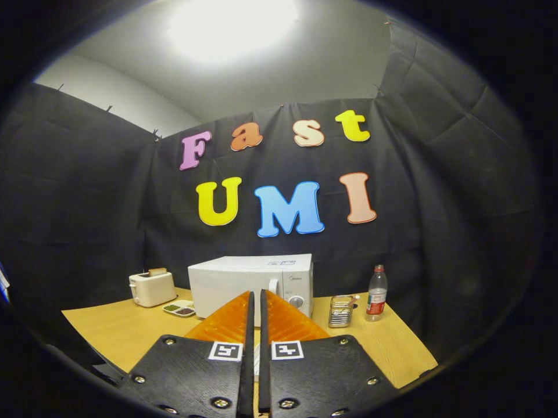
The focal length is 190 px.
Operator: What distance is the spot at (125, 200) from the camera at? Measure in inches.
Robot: 37.7
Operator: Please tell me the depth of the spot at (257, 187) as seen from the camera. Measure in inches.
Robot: 40.5
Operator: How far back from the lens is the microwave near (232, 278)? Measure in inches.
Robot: 19.4
